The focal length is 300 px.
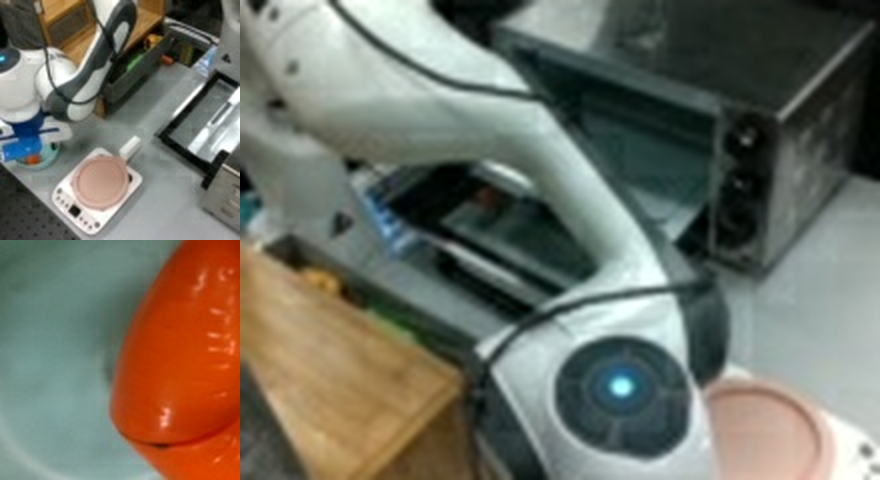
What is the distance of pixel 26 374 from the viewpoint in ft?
0.317

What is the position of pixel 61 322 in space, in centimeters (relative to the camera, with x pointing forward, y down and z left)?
(9.1, -1.4, 2.1)

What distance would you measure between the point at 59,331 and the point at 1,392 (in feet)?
0.088

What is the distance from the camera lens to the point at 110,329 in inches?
3.70

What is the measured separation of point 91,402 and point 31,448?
0.025m

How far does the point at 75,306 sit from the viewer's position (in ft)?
0.288

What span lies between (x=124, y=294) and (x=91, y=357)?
0.95 inches

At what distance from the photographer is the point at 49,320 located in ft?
0.293

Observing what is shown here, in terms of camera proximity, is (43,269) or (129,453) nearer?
(43,269)

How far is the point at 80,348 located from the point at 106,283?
0.024 meters

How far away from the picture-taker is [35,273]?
78 millimetres

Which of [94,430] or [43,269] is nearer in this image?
[43,269]

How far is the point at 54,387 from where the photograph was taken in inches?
3.93

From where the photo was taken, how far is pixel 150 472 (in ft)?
0.397

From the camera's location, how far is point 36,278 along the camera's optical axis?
79 millimetres

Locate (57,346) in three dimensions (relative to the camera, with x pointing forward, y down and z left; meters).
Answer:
(0.095, -0.007, 0.023)

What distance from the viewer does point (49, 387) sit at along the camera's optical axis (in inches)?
3.93

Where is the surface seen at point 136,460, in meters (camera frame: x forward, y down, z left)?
(0.117, 0.035, -0.003)

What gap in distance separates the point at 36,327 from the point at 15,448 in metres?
0.042

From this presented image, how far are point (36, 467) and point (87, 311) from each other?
5.7 centimetres

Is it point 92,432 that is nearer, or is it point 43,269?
point 43,269
